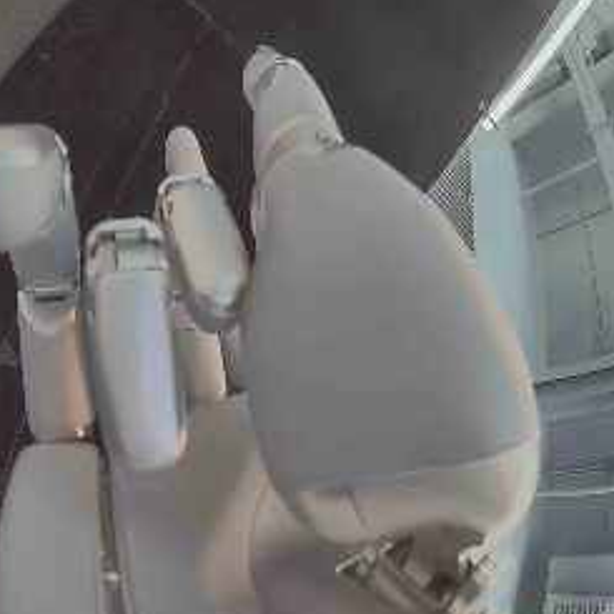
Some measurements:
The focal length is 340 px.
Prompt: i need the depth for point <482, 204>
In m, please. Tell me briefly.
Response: It's 2.10 metres away.

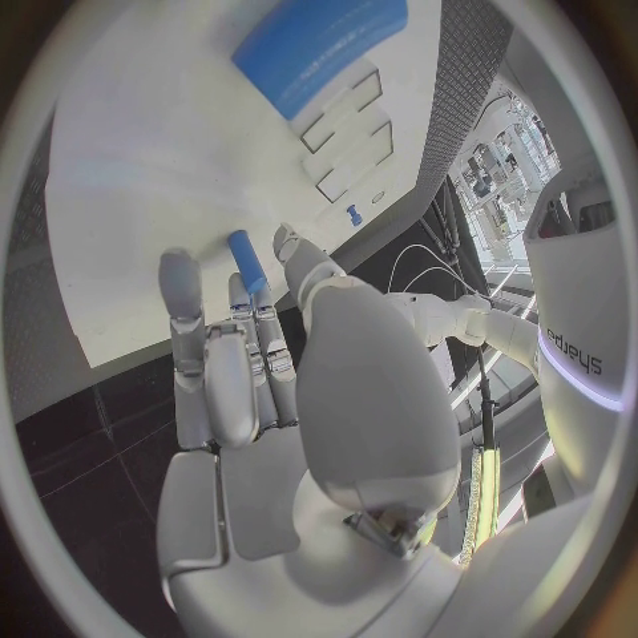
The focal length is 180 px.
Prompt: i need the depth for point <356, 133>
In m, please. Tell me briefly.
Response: It's 0.09 metres away.

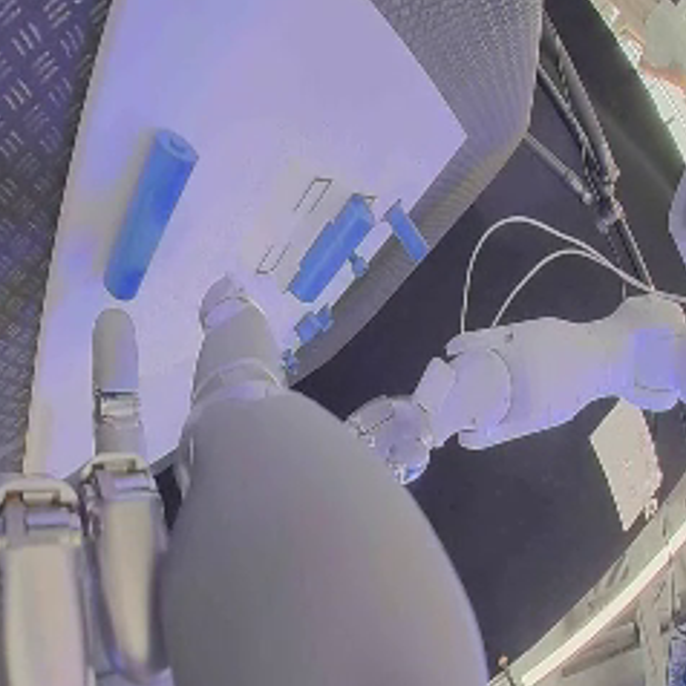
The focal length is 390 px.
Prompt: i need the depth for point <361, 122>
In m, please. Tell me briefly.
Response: It's 0.21 metres away.

